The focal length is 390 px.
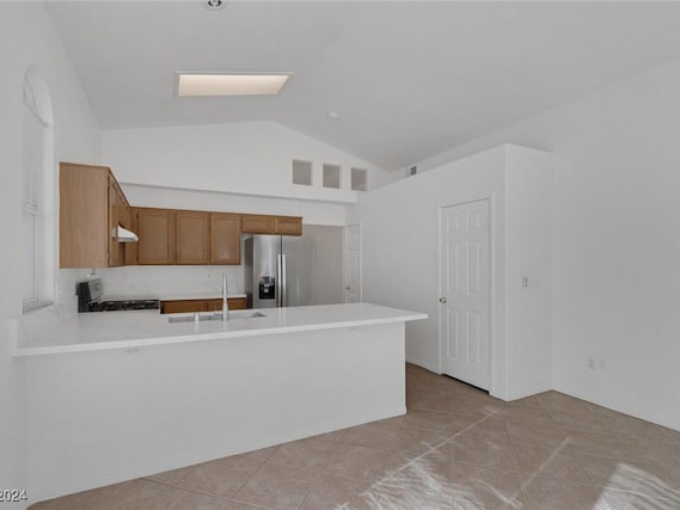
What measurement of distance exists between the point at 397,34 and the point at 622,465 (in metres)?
3.57

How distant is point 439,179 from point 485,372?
7.11ft

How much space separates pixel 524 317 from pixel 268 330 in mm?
2613

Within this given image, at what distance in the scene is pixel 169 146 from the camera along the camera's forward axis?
16.4 ft

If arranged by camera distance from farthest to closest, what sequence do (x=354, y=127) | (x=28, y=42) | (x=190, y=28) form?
(x=354, y=127)
(x=190, y=28)
(x=28, y=42)

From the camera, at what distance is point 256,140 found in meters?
5.48

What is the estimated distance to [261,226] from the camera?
587 centimetres

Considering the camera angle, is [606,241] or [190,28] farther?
[606,241]

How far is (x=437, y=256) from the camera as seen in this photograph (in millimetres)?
4526

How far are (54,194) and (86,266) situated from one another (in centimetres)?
50

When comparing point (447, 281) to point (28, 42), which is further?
point (447, 281)

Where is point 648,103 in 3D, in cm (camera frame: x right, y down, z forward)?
(258, -127, 322)

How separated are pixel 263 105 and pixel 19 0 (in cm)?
300

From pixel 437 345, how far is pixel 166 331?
10.3 feet

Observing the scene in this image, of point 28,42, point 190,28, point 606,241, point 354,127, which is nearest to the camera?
point 28,42

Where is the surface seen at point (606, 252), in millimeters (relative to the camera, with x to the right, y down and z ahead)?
(2423, -22, 3506)

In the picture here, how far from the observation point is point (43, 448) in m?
2.21

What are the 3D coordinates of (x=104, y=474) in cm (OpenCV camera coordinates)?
(-141, 132, 233)

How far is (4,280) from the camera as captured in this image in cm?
178

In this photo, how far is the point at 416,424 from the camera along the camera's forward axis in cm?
315

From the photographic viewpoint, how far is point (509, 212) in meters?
3.70

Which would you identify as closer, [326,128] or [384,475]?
[384,475]

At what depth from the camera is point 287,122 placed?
18.1ft
